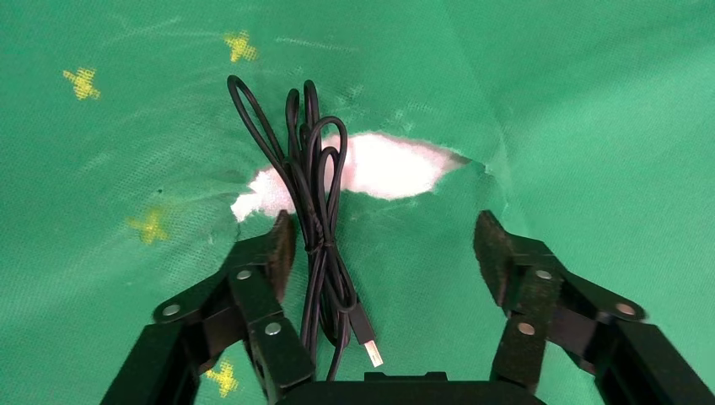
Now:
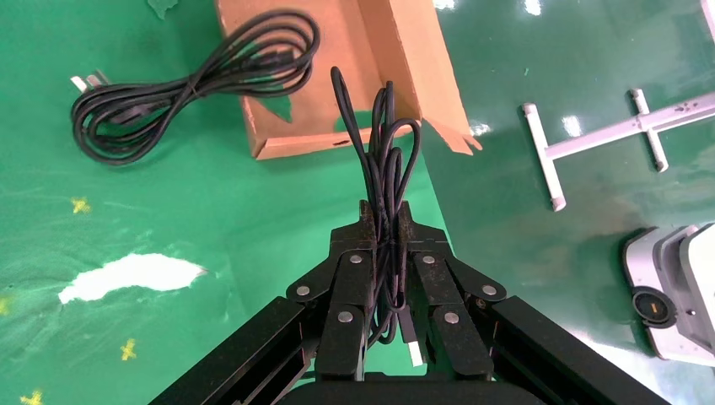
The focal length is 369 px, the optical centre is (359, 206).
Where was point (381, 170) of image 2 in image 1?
moved
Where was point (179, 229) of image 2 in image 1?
[407, 84]
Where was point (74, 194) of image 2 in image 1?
[228, 27]
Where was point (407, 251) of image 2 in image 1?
on the gripper
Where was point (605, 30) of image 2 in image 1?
out of view
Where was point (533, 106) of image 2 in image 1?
out of view
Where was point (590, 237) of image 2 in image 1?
out of view
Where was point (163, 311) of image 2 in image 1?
[394, 237]
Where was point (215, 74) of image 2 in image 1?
out of view
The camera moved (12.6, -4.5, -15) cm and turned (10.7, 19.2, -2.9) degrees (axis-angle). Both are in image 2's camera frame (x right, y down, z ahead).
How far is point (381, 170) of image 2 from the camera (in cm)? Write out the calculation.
Match in image 1: it moved, so can't triangulate
Estimated depth ≈ 15.2 cm
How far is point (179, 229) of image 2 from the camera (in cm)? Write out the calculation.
Match in image 1: (407, 84)
Lens distortion: small
With the camera's turn undone = (407, 84) rotated by (-10.7, -19.2, 2.9) degrees = (287, 156)
Disparity in x = 287 - 179 = 108 px
Pixels from centre = 287 - 359 = -72 px
Depth = (focal length · move right - pixels from centre · move ahead) / disparity = (369 · 12.6 - (-72) · (-15)) / 108 = (4649.4 - 1080) / 108 = 3569.4 / 108 = 33.1 cm
